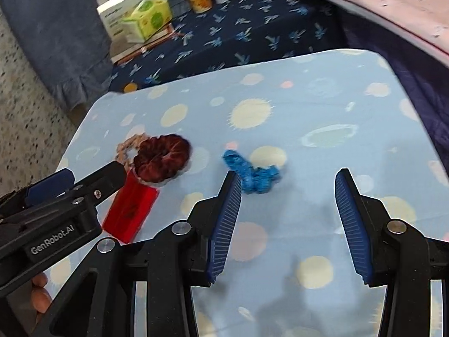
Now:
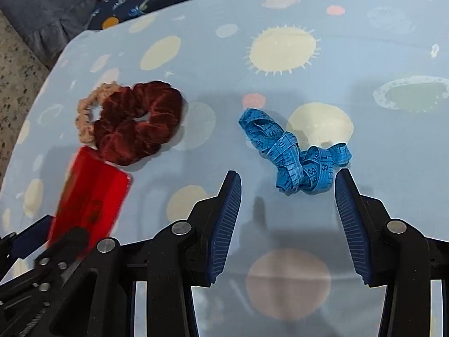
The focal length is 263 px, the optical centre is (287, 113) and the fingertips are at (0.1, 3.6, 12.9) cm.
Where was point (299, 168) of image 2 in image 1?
[251, 178]
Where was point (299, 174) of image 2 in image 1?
[251, 181]
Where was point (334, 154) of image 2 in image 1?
[270, 171]
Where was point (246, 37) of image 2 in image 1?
[229, 106]
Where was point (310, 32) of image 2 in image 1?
[268, 102]
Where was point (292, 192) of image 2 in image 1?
[249, 192]
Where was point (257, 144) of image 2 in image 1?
[231, 167]
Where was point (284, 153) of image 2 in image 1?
[244, 171]
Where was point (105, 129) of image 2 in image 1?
[142, 161]
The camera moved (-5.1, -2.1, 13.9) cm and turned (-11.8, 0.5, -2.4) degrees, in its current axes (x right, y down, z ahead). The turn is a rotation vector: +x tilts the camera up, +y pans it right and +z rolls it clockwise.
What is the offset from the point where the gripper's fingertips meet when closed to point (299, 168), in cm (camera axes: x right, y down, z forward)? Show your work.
Same point in image 1: (251, 178)
Lens distortion: small
Corrected for the turn = (251, 178) rotated by (11.8, -0.5, 2.4) degrees = (248, 121)
Disparity in x = 248 - 299 = -51 px
Pixels from centre = 248 - 287 = -39 px
Depth = (focal length · move right - pixels from centre · move ahead) / disparity = (263 · (-5.1) - (-39) · 13.9) / (-51) = (-1341.3 - (-542.1)) / (-51) = -799.2 / (-51) = 15.7 cm
Right of the camera = (x - centre x) · depth / focal length = (299 - 287) · 15.7 / 263 = 0.7 cm
Down from the camera = (y - centre y) · depth / focal length = (168 - 113) · 15.7 / 263 = 3.3 cm
Offset = (right, down, depth) - fingertips = (0.7, 3.3, 15.7) - (0.1, 3.6, 12.9) = (0.6, -0.3, 2.8) cm
Between the fingers? no
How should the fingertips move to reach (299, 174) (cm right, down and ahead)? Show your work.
Same point in image 1: (251, 181)
Lens distortion: small
Corrected for the turn = (251, 181) rotated by (11.8, -0.5, 2.4) degrees = (248, 124)
Disparity in x = 248 - 299 = -51 px
Pixels from centre = 248 - 287 = -39 px
Depth = (focal length · move right - pixels from centre · move ahead) / disparity = (263 · (-5.1) - (-39) · 13.9) / (-51) = (-1341.3 - (-542.1)) / (-51) = -799.2 / (-51) = 15.7 cm
Right of the camera = (x - centre x) · depth / focal length = (299 - 287) · 15.7 / 263 = 0.7 cm
Down from the camera = (y - centre y) · depth / focal length = (174 - 113) · 15.7 / 263 = 3.6 cm
Offset = (right, down, depth) - fingertips = (0.7, 3.6, 15.7) - (0.1, 3.6, 12.9) = (0.6, 0.0, 2.8) cm
Between the fingers? no
